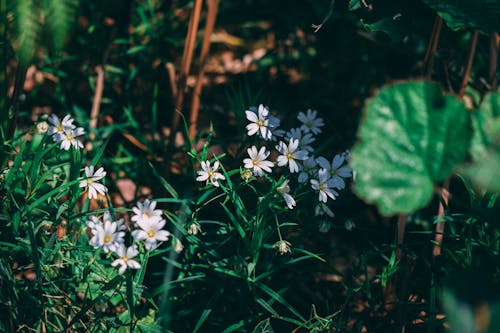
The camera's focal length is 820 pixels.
required jaw opening for the green leaf seen at (408, 145): 72 mm
true distance the green stem seen at (130, 298) to the white petaled blossom seen at (106, 233): 43 mm
the brown stick seen at (96, 104) width across: 7 mm
the white flower seen at (151, 232) - width: 23 mm
